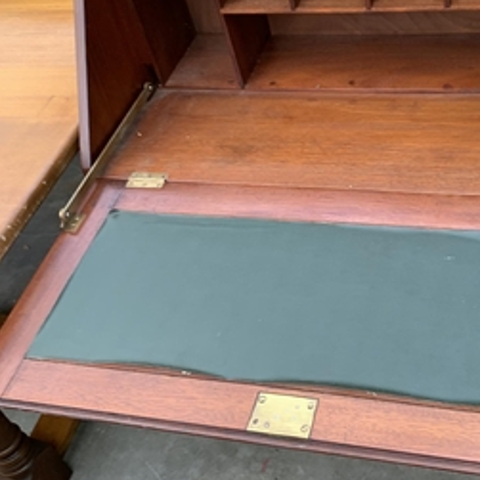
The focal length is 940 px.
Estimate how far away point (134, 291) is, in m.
1.181
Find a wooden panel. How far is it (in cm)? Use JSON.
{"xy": [370, 415], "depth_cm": 102.2}
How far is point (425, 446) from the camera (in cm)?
99.1
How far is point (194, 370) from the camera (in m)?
1.089
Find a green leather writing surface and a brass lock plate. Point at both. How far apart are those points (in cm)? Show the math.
Green leather writing surface: pixel (350, 310), depth ~ 111.2 cm
Brass lock plate: pixel (283, 415), depth ~ 103.6 cm
Offset across the image ~ 13.1 cm
Depth offset = 111.2 - 103.6 = 7.6 cm
Distance = sqrt(offset across the image**2 + depth offset**2) = sqrt(13.1**2 + 7.6**2) = 15.1 cm
